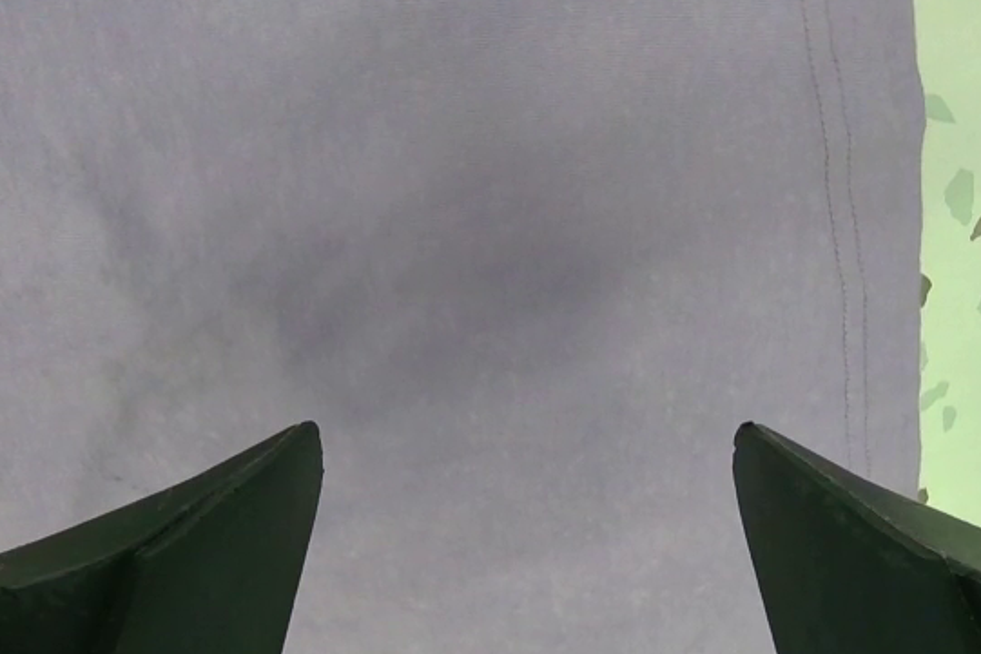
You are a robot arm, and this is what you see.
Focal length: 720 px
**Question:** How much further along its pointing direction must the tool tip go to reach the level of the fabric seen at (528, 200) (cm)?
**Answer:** 7 cm

